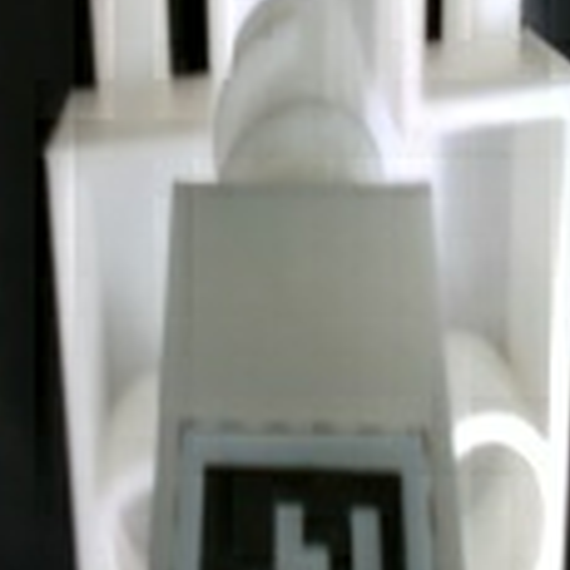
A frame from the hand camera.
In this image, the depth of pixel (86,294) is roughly 0.165 meters.
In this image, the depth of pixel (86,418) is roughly 0.157 meters.
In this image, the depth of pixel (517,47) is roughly 0.162 meters.
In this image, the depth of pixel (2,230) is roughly 0.175 meters.
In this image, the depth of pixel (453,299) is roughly 0.187 meters.
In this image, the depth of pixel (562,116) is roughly 0.155 meters.
